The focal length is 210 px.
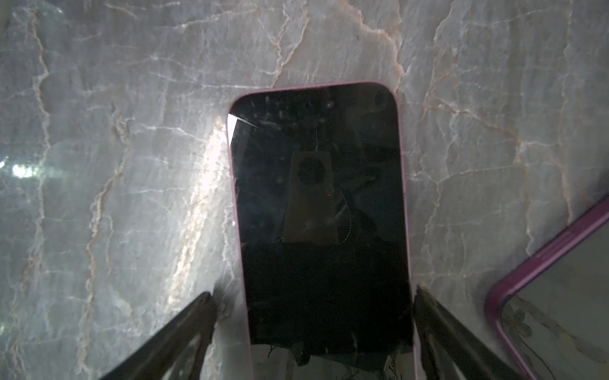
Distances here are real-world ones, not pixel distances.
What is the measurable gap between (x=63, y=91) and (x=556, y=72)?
22.4 centimetres

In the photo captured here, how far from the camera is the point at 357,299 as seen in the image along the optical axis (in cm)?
9.8

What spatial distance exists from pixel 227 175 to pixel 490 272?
0.13 m

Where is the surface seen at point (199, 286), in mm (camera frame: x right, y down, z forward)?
(-52, 44, 98)

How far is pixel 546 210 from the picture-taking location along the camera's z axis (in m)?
0.10

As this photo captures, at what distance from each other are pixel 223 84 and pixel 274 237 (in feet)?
0.22

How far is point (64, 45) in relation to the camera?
3.66 inches

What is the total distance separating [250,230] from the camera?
3.76 inches

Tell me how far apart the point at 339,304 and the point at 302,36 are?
0.375 feet

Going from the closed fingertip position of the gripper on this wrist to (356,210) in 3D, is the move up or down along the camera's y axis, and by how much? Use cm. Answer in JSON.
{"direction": "up", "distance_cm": 3.8}

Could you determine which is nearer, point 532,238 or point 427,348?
point 427,348

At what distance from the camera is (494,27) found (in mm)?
100

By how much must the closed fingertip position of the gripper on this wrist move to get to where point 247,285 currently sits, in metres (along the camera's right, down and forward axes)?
(-0.028, -0.007, 0.002)

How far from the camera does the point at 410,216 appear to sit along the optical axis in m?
0.10

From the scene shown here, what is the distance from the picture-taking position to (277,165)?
0.312ft

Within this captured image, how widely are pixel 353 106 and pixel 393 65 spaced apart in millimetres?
27

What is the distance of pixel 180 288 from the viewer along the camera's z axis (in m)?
0.10

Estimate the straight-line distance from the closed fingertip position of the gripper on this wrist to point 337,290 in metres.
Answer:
0.01

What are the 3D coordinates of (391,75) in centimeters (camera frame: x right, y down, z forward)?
(3.6, -4.6, 9.8)

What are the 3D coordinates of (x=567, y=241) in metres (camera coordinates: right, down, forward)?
(0.115, 0.025, 0.097)

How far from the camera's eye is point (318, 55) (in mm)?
97

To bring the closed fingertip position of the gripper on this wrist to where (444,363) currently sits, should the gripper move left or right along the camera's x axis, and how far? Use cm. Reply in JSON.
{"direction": "right", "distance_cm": 4.6}

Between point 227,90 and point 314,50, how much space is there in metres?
0.04
